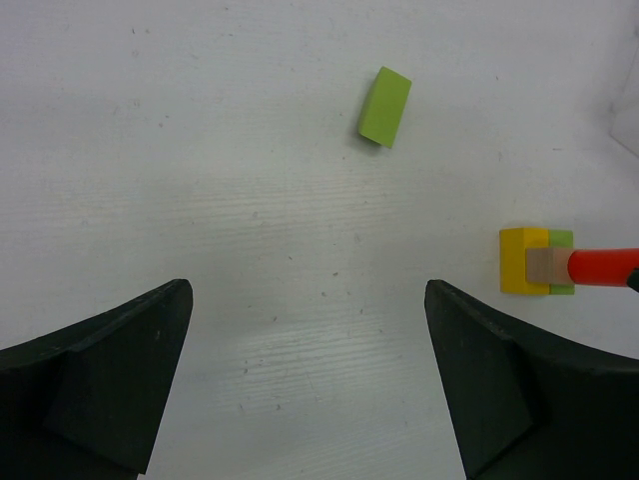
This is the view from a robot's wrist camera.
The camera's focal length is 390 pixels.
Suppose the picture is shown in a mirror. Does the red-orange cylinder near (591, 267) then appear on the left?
yes
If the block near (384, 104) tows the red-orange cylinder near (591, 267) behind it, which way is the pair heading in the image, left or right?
left
